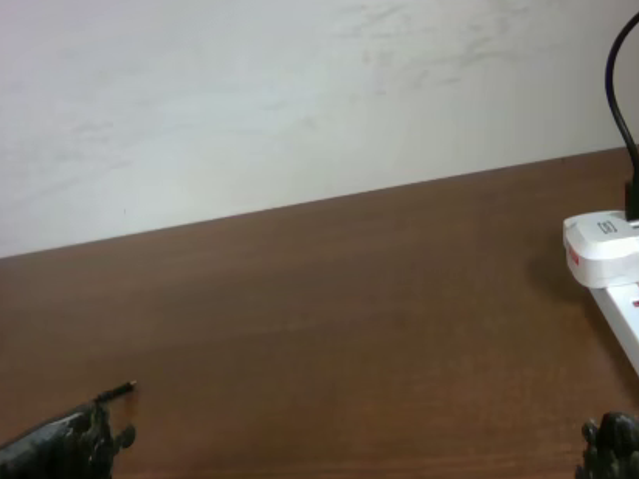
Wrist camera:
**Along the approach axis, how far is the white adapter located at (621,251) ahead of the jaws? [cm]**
22.9 cm.

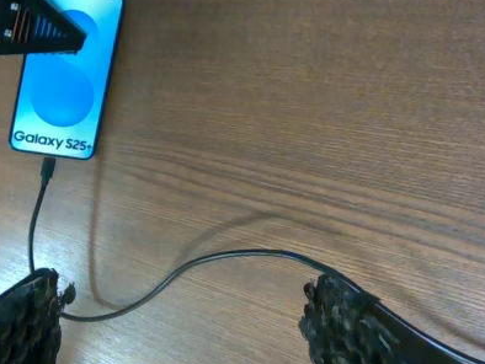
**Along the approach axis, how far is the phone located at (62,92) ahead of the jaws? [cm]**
27.7 cm.

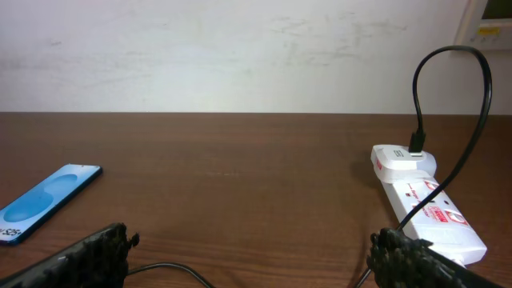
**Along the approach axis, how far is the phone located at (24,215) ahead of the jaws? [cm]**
19.7 cm.

